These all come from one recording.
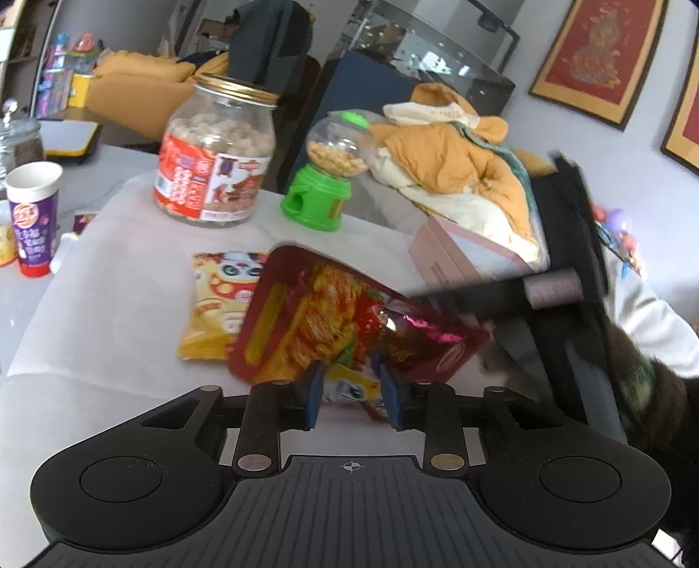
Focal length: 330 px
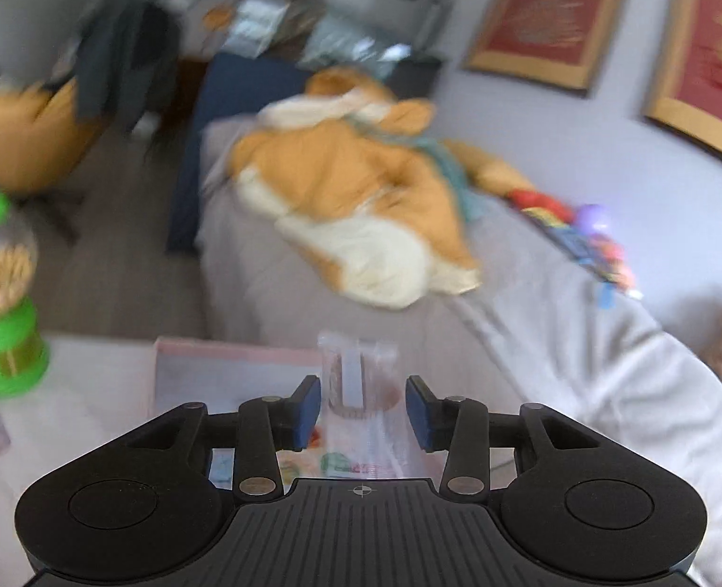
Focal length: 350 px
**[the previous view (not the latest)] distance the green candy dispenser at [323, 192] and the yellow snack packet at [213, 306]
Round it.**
0.23 m

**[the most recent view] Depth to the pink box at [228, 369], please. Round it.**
0.26 m

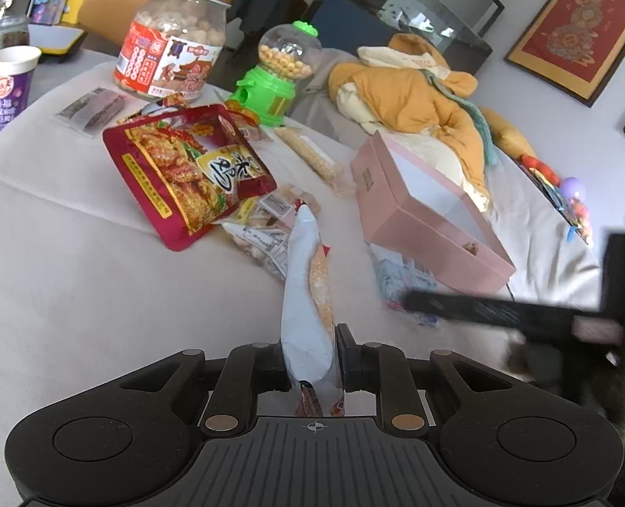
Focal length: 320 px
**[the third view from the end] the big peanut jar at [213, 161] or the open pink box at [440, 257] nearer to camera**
the big peanut jar

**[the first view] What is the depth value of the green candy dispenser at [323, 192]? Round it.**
0.38 m

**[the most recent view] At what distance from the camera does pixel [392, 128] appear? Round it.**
0.98 m

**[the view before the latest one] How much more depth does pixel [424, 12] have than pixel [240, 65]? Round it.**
0.48 m

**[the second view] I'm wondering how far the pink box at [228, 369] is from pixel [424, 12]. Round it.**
2.16 m

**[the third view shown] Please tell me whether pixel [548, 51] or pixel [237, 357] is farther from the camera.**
pixel [548, 51]

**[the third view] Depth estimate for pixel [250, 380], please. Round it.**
0.08 m

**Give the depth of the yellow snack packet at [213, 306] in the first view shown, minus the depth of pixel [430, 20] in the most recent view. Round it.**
-1.18 m

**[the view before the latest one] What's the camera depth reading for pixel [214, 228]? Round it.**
1.03 m

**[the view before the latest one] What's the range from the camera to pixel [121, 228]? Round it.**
1.38 m

